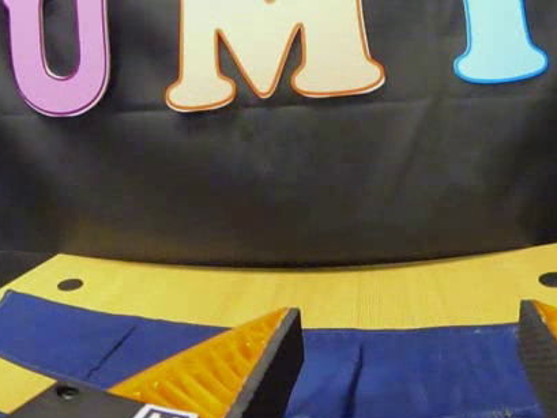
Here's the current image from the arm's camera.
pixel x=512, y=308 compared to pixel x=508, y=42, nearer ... Pixel x=512, y=308.
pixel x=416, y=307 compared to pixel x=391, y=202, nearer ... Pixel x=416, y=307.
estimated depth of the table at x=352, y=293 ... 694mm.
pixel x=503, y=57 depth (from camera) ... 666mm.
